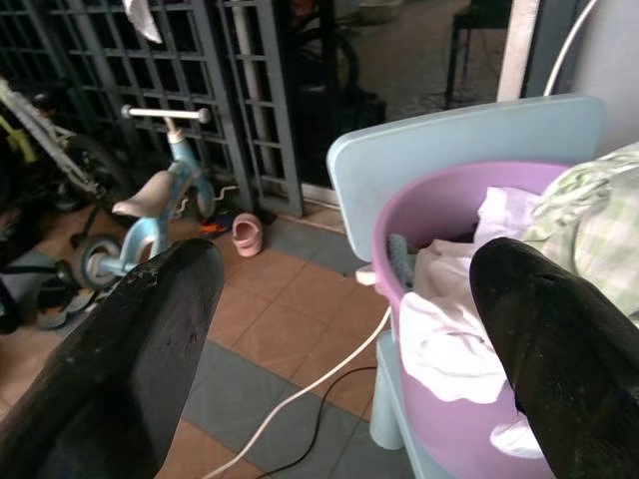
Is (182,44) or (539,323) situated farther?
(182,44)

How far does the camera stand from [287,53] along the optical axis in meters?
1.178

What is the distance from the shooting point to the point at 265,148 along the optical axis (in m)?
1.359

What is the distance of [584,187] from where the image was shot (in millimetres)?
383

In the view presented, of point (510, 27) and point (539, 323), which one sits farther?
point (510, 27)

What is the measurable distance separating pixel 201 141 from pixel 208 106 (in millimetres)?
139

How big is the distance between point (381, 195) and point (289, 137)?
78.9cm

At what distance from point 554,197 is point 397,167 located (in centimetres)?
18.3

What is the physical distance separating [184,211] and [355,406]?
36.58 inches

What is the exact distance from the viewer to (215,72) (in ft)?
3.997

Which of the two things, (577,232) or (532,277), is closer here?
(532,277)

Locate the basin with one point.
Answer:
[432,204]

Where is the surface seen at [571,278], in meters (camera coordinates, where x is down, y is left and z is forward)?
(0.008, -0.046, 0.076)

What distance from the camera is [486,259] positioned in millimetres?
99

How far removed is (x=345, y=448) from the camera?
2.853 ft

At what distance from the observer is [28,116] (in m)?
1.419

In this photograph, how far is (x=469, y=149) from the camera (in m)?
0.533

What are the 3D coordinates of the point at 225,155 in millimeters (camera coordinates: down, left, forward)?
(-282, 343, 1433)
